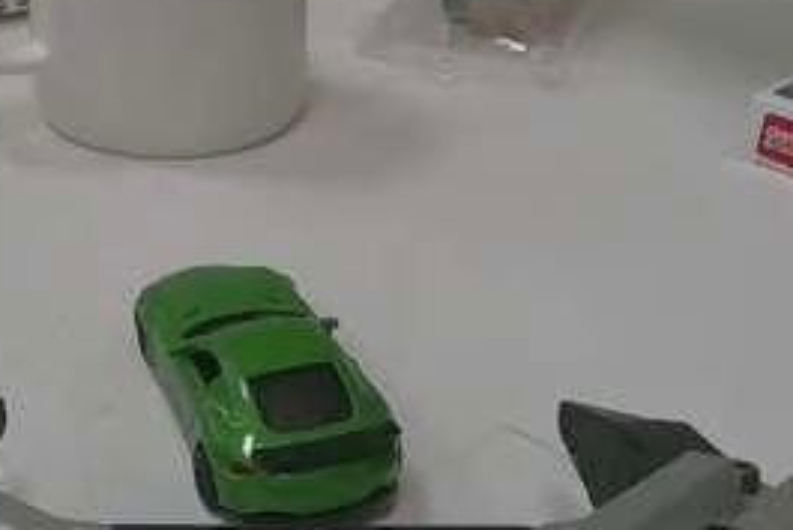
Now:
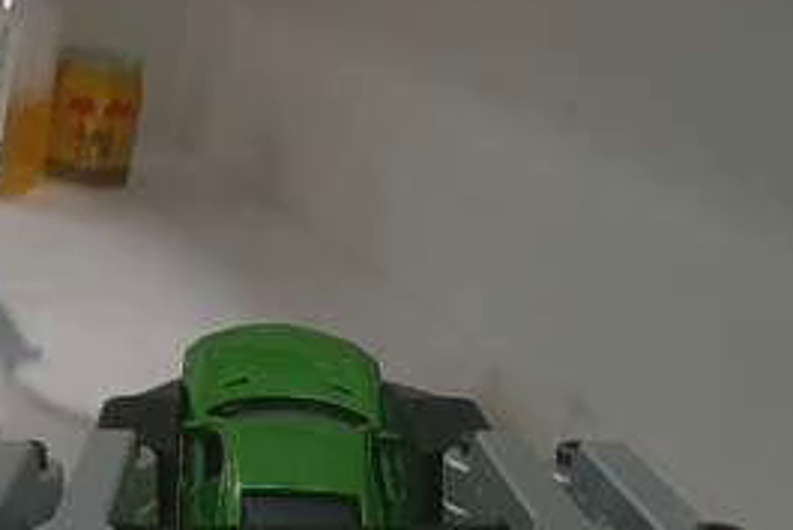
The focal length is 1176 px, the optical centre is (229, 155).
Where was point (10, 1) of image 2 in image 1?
out of view
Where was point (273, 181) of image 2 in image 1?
out of view
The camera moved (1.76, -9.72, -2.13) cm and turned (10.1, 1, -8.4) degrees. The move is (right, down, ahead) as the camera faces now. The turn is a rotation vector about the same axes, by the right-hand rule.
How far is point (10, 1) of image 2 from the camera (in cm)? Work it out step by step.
Match in image 1: out of view, so can't triangulate
Depth: about 74.3 cm
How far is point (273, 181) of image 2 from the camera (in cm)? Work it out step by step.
Match in image 1: out of view, so can't triangulate
Depth: about 86.2 cm
